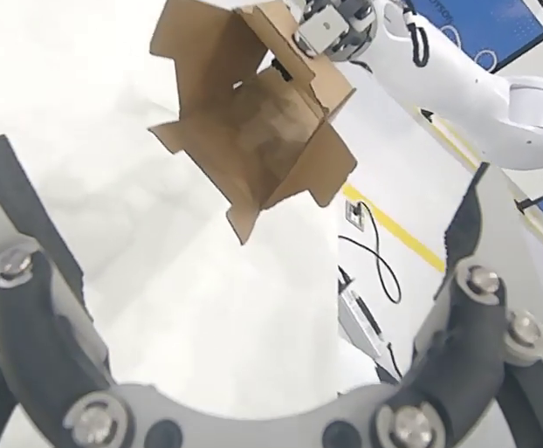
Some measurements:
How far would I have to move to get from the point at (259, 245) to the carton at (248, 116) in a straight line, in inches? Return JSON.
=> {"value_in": 10.1}
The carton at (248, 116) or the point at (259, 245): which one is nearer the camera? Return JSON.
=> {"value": "carton at (248, 116)"}
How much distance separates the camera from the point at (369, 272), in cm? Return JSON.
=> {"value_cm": 184.8}
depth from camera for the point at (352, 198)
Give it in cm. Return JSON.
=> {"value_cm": 203.6}
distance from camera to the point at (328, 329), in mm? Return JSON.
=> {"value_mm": 566}
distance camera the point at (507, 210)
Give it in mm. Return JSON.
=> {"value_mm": 103}
